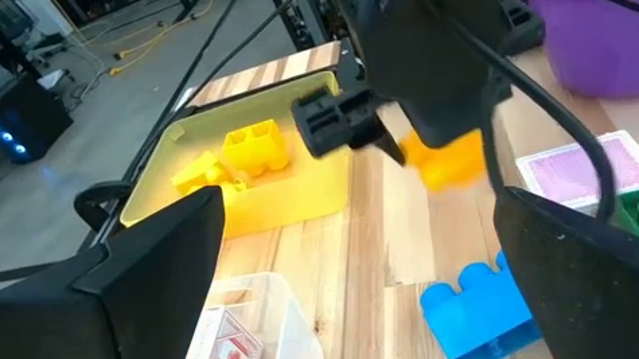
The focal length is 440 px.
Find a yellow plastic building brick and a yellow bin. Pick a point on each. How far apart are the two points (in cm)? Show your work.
Yellow plastic building brick: at (254, 144), depth ≈ 51.6 cm
Yellow bin: at (299, 194), depth ≈ 43.3 cm
Difference across the image ≈ 7.4 cm
Depth difference = 51.6 − 43.3 = 8.3 cm
Distance = √(difference across the image² + depth difference²) = √(7.4² + 8.3²) = 11.1 cm
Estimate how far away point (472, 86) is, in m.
0.221
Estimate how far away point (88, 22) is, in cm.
504.3
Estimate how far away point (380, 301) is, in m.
0.357
